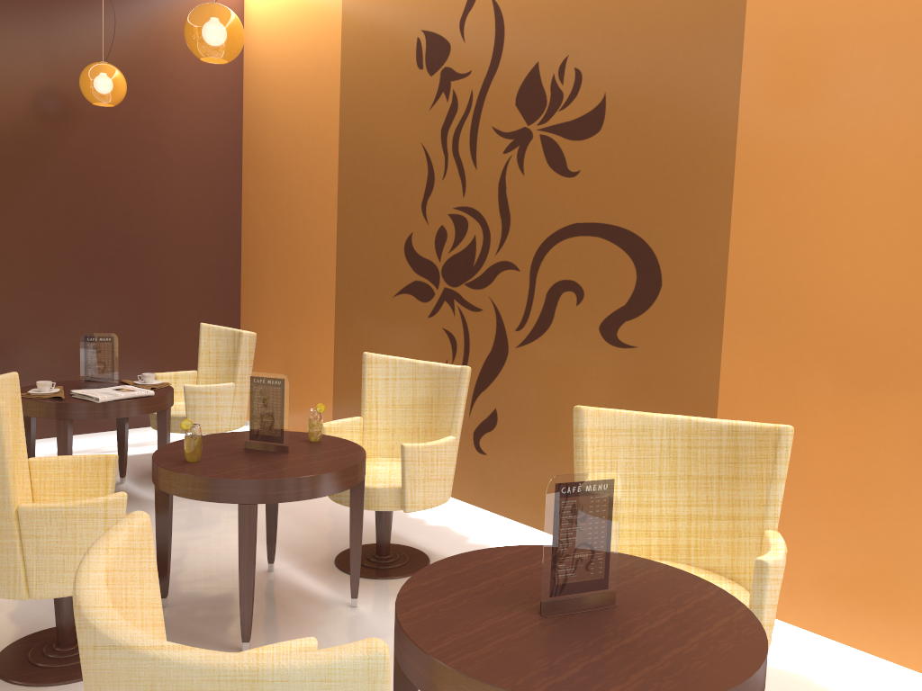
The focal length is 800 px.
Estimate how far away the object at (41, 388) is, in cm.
451.7
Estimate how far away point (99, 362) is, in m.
4.758
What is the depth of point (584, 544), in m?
1.894
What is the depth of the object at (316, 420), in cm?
360.9
